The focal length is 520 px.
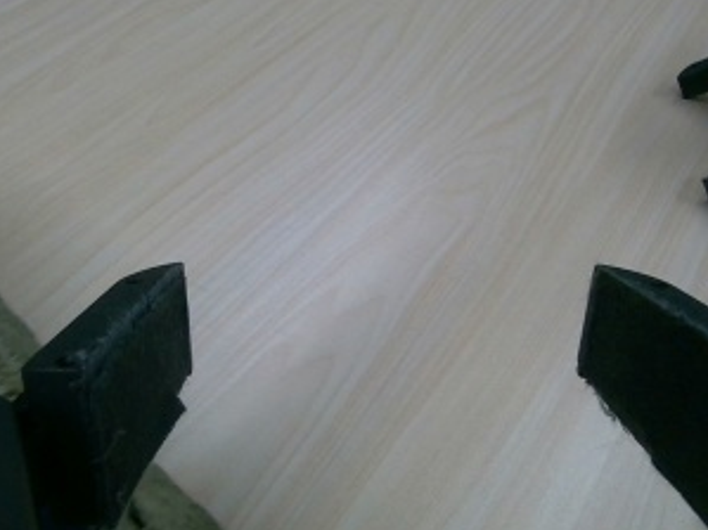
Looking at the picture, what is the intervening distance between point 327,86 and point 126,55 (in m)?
0.139

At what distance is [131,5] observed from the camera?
1.212 feet

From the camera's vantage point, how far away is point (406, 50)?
14.61 inches

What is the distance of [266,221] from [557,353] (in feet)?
0.560

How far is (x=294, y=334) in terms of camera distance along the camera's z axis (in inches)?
10.13

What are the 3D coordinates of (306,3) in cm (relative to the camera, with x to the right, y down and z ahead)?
(-3.6, -19.9, 38.8)

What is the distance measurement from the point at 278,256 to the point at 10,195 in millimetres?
156

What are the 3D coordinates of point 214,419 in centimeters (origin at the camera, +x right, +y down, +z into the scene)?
(-6.4, 7.1, 23.4)

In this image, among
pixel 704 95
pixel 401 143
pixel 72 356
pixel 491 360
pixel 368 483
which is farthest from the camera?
pixel 704 95

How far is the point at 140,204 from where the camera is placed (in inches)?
11.30

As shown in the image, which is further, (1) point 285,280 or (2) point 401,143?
(2) point 401,143

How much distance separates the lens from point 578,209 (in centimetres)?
31.5

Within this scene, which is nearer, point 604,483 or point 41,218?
point 604,483

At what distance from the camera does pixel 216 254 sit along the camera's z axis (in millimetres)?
276

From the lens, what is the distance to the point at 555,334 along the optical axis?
27.2 cm

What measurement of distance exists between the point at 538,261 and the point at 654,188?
0.105 meters

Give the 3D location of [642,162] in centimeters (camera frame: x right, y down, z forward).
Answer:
(19.0, -6.8, 34.1)

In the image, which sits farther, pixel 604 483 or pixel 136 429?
pixel 604 483

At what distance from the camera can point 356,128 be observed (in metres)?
0.330

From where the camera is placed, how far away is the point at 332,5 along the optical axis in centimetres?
38.9

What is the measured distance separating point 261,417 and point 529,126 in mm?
253

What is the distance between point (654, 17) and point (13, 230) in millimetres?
491

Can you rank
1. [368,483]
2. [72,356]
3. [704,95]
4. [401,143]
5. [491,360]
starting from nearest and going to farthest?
[72,356] < [368,483] < [491,360] < [401,143] < [704,95]
